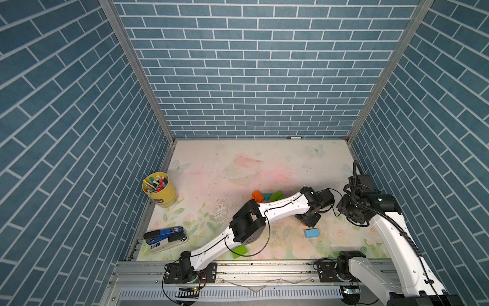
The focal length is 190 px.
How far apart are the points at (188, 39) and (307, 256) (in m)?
1.063
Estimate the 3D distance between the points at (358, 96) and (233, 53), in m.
0.705
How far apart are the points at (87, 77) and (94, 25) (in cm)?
20.6
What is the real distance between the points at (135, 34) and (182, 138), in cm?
62.1
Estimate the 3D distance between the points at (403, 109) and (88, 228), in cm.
132.9
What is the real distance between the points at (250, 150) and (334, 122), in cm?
55.5
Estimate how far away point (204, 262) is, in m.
0.629
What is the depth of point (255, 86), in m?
0.980
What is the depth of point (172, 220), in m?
0.892
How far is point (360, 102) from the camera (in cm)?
106.3
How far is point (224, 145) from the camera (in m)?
1.205
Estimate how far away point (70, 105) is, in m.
0.575
